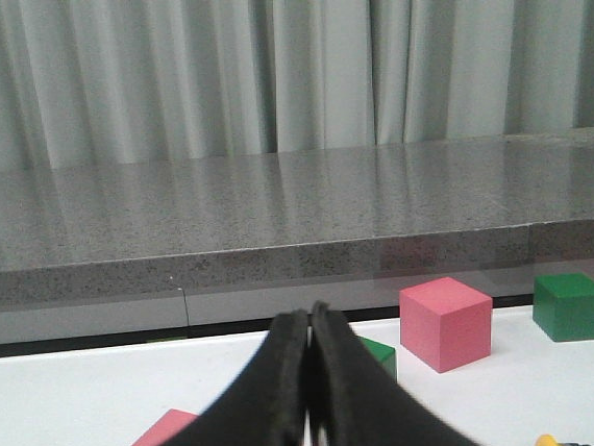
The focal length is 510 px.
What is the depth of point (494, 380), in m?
0.449
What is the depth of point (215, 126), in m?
1.141
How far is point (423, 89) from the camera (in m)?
1.130
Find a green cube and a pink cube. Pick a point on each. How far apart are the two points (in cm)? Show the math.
Green cube: pixel (570, 302), depth ≈ 48.5 cm
Pink cube: pixel (445, 315), depth ≈ 44.7 cm
Gap in the image plane ≈ 12.7 cm
Depth gap = 48.5 - 44.7 = 3.8 cm
Total distance = √(gap in the image plane² + depth gap²) = √(12.7² + 3.8²) = 13.3 cm
